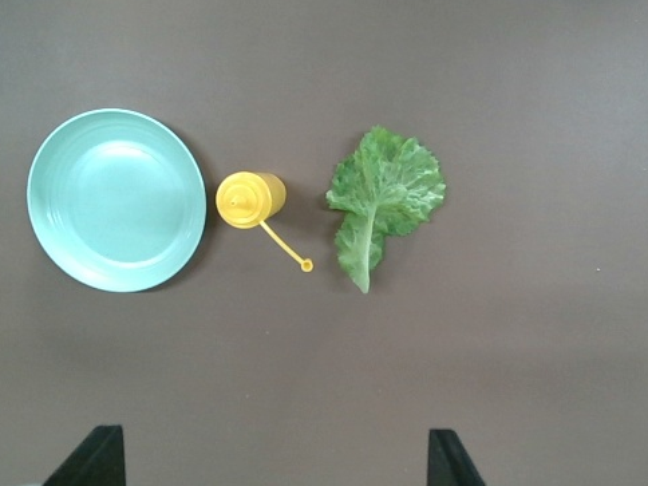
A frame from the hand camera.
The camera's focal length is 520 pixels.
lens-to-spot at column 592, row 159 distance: 22.2 inches.
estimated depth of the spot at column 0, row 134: 22.7 inches.
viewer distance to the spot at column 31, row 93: 22.4 inches.
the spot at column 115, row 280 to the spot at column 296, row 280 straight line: 8.0 inches.
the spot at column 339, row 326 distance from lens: 23.5 inches.
